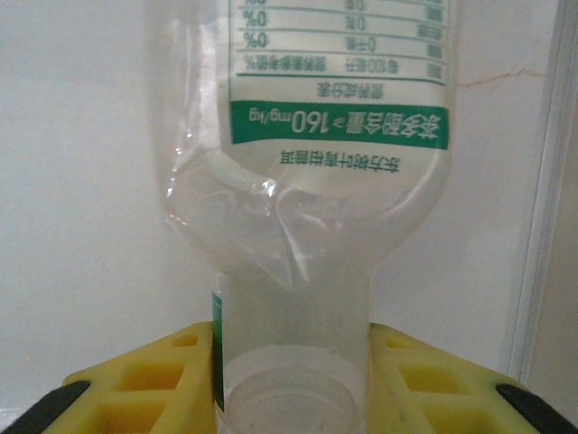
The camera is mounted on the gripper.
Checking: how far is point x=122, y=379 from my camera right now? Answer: approx. 6.7 cm
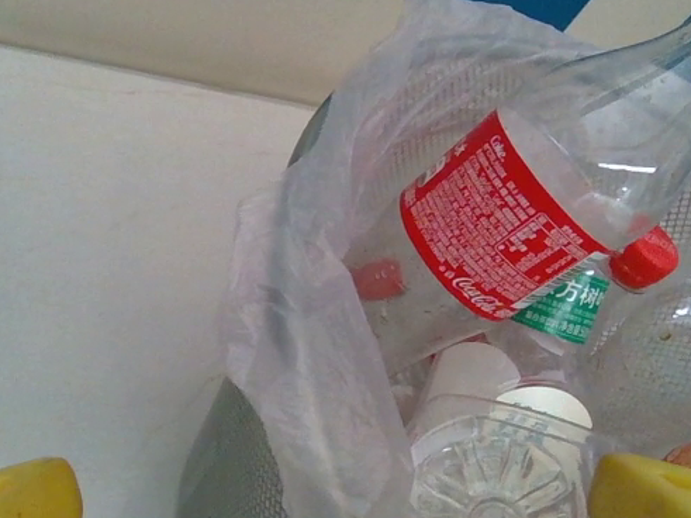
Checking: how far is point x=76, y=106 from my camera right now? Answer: approx. 46.0 cm
